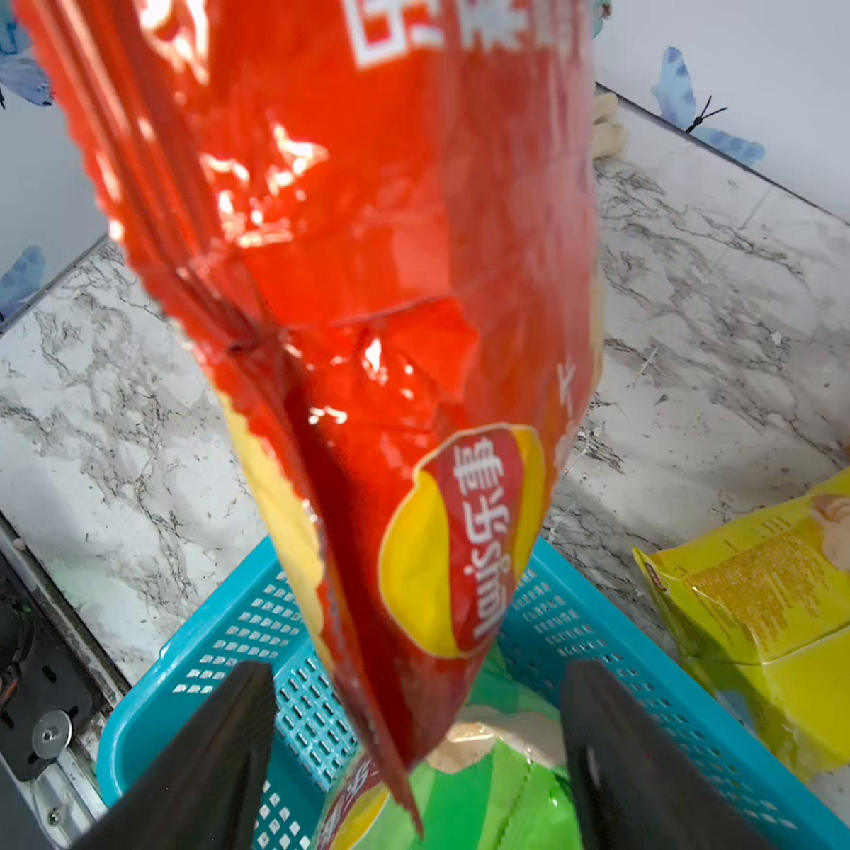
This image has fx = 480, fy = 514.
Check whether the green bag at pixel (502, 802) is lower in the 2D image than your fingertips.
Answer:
yes
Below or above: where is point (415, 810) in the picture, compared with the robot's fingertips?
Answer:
below
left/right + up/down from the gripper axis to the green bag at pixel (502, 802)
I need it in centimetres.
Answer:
3.4 cm to the right, 10.3 cm down
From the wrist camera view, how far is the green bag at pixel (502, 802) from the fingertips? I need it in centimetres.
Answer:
11.4 cm
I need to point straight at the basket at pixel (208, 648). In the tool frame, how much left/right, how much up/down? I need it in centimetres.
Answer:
12.0 cm to the left, 15.4 cm down
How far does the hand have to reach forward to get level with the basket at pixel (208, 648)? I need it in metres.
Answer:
0.136 m
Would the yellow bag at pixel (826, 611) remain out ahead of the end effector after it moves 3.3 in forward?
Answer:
yes
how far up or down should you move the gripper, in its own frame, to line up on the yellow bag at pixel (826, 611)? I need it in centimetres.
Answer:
13.9 cm down
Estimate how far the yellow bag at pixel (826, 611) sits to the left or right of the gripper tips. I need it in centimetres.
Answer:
25.6 cm to the right
